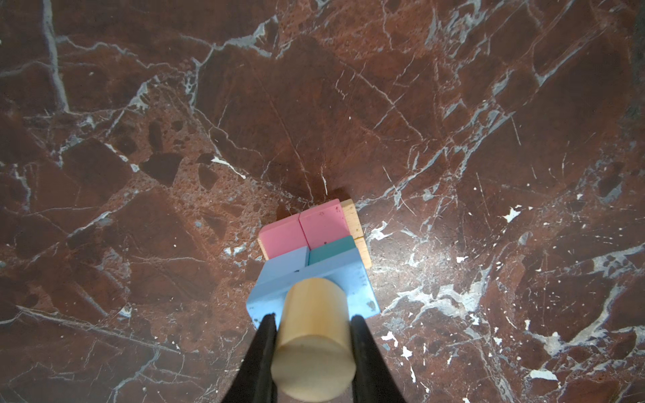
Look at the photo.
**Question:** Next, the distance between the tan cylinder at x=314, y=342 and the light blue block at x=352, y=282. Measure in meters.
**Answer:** around 0.036 m

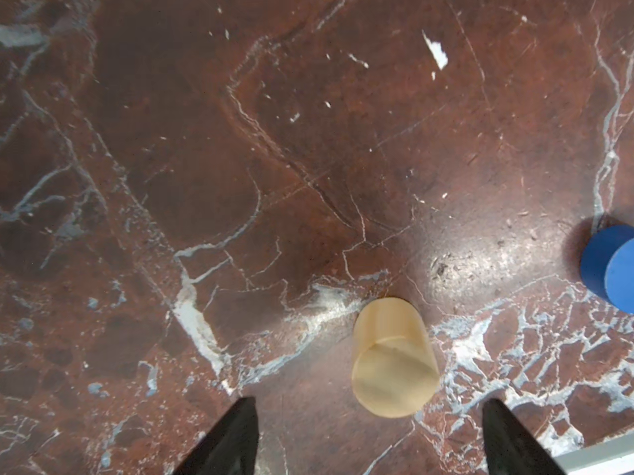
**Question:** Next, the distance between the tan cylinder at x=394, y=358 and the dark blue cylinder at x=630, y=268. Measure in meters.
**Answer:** around 0.095 m

